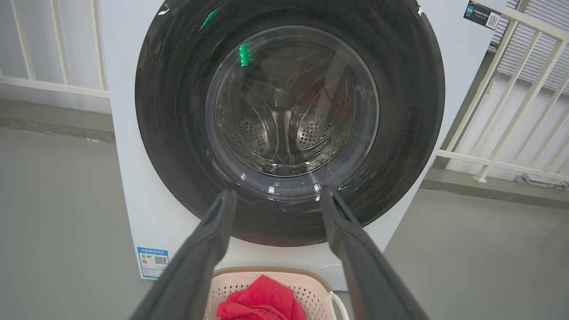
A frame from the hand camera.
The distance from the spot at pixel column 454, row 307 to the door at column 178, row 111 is 852 mm.
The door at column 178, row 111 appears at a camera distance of 311 mm.
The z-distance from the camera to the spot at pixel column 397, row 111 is 321 mm.
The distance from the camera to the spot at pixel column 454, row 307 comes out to 585 mm.
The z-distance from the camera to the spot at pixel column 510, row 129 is 1073 mm.
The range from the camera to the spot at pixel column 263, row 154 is 397 mm.
